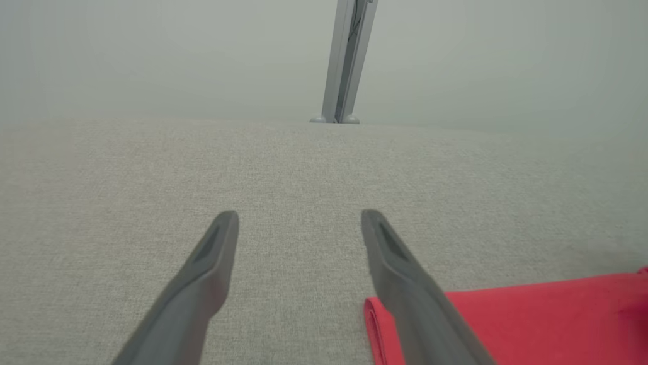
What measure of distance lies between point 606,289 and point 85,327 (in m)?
0.342

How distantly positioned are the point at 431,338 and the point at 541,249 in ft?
0.840

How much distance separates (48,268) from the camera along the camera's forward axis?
19.4 centimetres

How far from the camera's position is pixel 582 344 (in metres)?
0.189

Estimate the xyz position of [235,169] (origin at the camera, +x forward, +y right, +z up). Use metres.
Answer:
(0.303, -0.088, 0.013)

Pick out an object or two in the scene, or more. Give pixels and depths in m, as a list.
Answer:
- garment (533, 334): 0.192 m

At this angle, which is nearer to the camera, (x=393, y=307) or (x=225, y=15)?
(x=393, y=307)

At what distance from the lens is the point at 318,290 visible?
20.5 centimetres

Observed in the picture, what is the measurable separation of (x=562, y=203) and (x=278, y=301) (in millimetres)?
305

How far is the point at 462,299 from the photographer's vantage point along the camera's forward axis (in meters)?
0.208

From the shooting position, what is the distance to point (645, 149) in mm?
507

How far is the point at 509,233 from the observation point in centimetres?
27.2

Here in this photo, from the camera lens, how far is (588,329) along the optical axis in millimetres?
196

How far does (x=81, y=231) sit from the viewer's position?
0.726 feet

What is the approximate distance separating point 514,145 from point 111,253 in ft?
1.584

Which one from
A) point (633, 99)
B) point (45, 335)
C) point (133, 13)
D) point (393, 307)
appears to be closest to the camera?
point (393, 307)

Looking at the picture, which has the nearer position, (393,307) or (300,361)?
(393,307)

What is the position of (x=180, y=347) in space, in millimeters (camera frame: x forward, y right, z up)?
(59, -29, -33)
